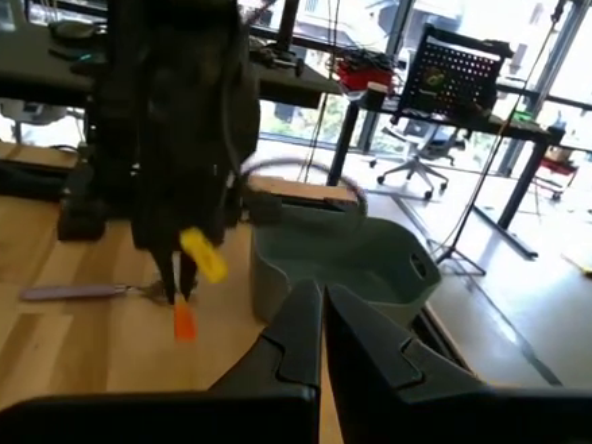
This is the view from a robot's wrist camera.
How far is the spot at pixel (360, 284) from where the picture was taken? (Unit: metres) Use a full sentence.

In camera coordinates, the spot at pixel (360, 284) has a depth of 0.557 metres.

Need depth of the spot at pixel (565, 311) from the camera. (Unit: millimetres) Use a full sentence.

The spot at pixel (565, 311) sits 2363 millimetres from the camera.

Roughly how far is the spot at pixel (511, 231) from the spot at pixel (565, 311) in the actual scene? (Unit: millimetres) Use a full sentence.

The segment joining the spot at pixel (511, 231) and the spot at pixel (565, 311) has a length of 929 millimetres.

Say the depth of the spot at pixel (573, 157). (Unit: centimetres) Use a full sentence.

From the viewpoint of this photo, the spot at pixel (573, 157) is 421.3 centimetres away.

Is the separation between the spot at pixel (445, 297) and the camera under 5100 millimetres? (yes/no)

Yes

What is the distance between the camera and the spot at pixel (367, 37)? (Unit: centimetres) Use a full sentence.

From where the picture was taken, the spot at pixel (367, 37) is about 338.9 centimetres away.

